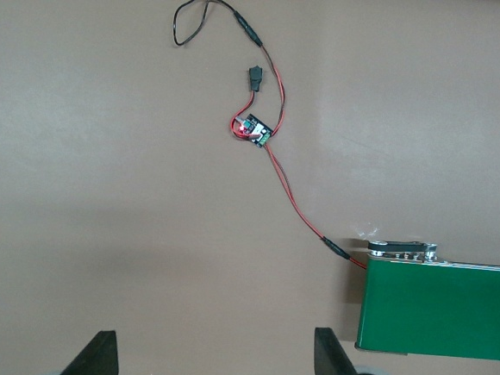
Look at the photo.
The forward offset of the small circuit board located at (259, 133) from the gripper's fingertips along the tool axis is 404 mm.
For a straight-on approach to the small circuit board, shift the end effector 44 mm to the right and 156 mm up.
